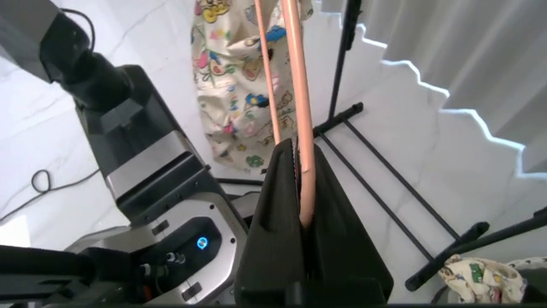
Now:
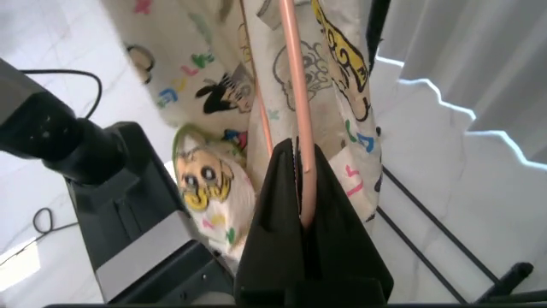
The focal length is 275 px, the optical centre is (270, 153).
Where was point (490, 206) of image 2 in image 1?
[457, 175]
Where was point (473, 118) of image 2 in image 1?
[447, 97]
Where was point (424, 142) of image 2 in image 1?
[402, 118]
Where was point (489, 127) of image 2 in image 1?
[461, 106]
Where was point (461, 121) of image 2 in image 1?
[437, 99]
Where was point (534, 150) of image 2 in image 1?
[498, 127]
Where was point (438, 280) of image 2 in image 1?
[406, 237]
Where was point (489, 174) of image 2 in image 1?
[459, 147]
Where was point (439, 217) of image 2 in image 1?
[411, 184]
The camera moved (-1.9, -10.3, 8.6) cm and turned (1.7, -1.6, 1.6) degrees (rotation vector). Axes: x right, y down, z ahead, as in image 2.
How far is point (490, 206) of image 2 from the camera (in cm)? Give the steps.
Same point in image 1: (457, 175)
Lens distortion: too large to triangulate
Estimated depth ≈ 105.9 cm
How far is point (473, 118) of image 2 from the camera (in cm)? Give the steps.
Same point in image 1: (447, 97)
Lens distortion: small
Corrected for the turn = (447, 97) rotated by (-1.7, 1.6, -1.6) degrees = (455, 99)
Parallax in y = 99 − 118 = -19 px
Pixels from centre = 99 − 153 = -54 px
Depth = (focal length × move down − pixels from centre × move ahead) ÷ parallax = (275 × (-10.3) − (-54) × 8.6) ÷ (-19) = (-2832.5 − (-464.4)) ÷ (-19) = -2368.1 ÷ (-19) = 124.6 cm
